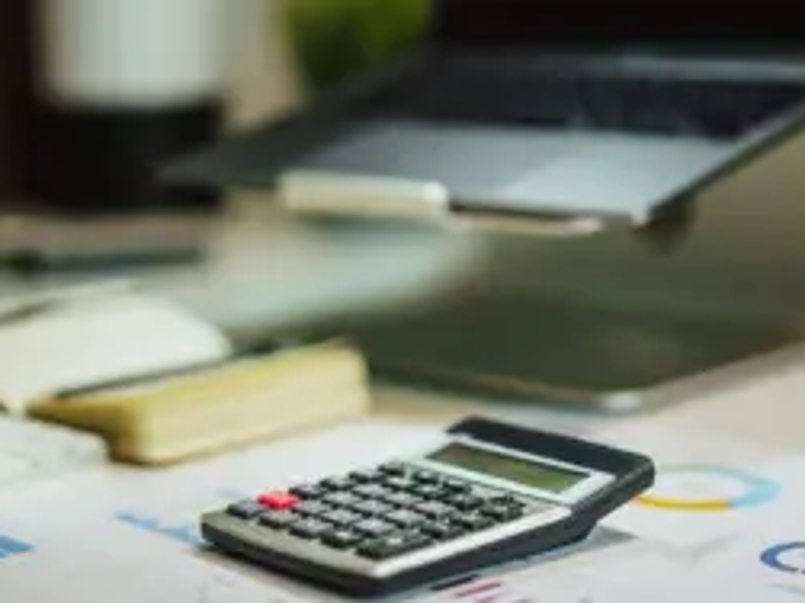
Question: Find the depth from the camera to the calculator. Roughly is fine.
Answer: 1.0 m

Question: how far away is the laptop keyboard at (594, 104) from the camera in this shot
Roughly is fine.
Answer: 1.4 m

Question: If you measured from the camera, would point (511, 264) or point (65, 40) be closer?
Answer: point (511, 264)

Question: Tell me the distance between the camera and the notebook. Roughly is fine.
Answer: 1.2 m

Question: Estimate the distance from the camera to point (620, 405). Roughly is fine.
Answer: 1.2 m

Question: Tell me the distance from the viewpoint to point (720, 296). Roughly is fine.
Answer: 1.4 m

